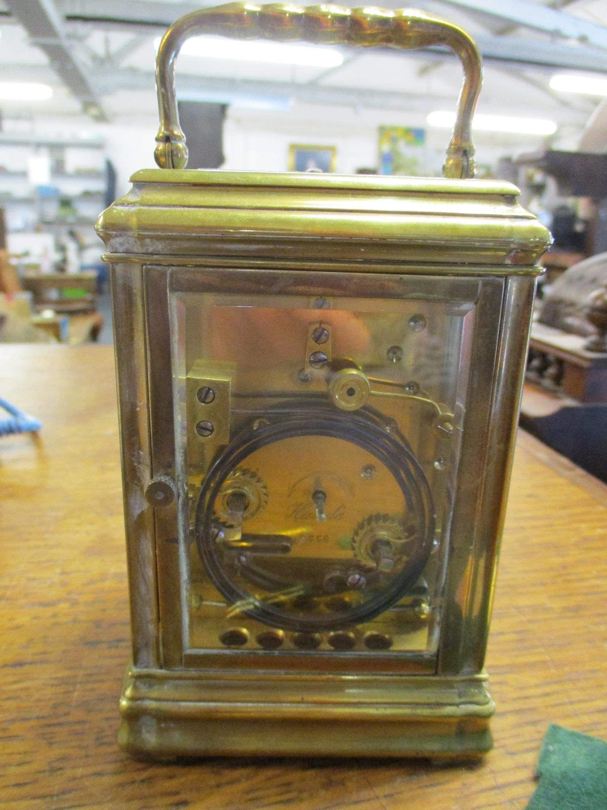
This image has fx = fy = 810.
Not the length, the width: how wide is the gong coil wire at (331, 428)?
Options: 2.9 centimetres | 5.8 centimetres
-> 5.8 centimetres
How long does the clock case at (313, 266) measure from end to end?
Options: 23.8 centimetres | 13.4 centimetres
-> 13.4 centimetres
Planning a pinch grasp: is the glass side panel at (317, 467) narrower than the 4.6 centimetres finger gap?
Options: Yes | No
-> No
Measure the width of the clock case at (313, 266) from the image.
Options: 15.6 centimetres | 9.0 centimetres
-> 9.0 centimetres
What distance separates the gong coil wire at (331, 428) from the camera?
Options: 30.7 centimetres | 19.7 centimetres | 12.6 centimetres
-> 19.7 centimetres
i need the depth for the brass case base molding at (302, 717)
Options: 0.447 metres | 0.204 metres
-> 0.204 metres
